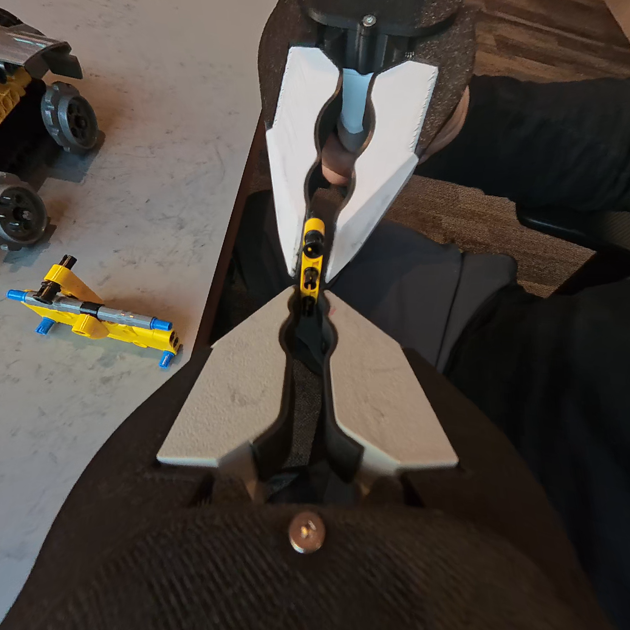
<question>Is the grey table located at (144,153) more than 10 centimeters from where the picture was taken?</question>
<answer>yes</answer>
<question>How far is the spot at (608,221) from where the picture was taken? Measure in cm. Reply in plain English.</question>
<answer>The distance between the lens and the spot at (608,221) is 34.1 centimeters.</answer>
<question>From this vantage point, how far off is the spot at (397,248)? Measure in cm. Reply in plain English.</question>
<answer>The scene depth at the spot at (397,248) is 35.9 centimeters.</answer>
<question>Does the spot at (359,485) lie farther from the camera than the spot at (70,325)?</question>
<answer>no</answer>
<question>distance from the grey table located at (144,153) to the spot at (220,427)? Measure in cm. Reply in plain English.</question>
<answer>The direct distance between the grey table located at (144,153) and the spot at (220,427) works out to 23.6 centimeters.</answer>
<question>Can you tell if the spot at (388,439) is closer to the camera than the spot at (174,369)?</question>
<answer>yes</answer>
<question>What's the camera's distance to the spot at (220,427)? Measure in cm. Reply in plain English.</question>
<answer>From where the picture was taken, the spot at (220,427) is about 7.0 centimeters away.</answer>
